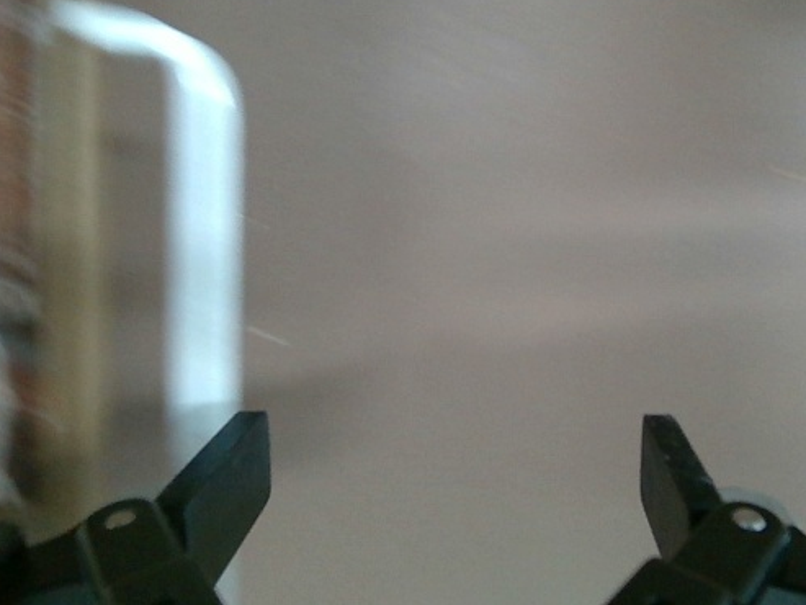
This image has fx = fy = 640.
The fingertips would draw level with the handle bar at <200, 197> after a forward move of 13.0 cm.
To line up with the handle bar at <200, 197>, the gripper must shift left.
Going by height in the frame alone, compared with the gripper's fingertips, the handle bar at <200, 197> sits higher.
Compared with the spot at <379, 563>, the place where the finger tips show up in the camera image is higher.
